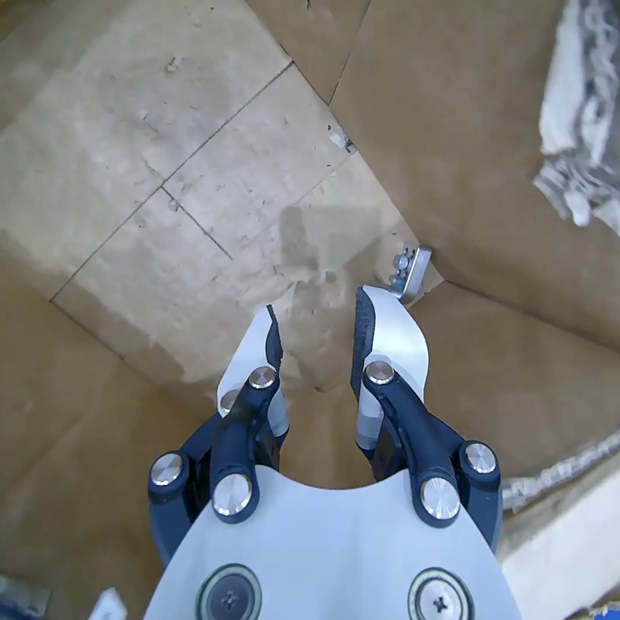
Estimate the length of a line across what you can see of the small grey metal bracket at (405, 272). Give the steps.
Actual size ≈ 2.3 cm
Edges: (394, 269), (423, 278)
Apparent size = sqrt((423 - 394)^2 + (278 - 269)^2) = 30 px
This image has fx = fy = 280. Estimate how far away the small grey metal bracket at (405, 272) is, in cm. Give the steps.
Distance from the camera = focal length * actual size / apparent size = 280 * 2.3 / 30 = 21.5 cm
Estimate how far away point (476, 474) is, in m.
0.065
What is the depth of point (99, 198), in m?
0.169
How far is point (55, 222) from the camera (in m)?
0.167
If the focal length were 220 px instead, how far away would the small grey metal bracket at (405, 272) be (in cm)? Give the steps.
Distance from the camera = focal length * actual size / apparent size = 220 * 2.3 / 30 = 16.9 cm
